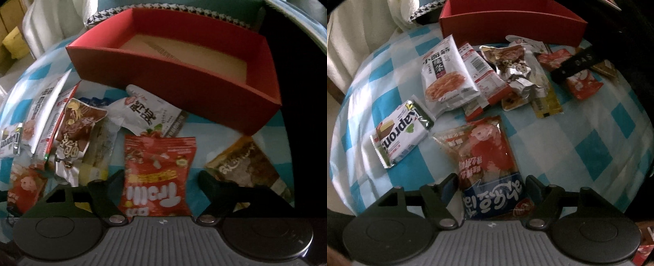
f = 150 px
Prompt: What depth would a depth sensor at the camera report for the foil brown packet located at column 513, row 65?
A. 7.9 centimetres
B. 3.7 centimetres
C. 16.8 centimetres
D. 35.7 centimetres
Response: C.

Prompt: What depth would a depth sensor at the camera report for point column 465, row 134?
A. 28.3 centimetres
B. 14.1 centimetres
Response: B.

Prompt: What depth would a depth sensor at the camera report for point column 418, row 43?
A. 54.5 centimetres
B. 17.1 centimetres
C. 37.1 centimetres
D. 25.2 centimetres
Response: D.

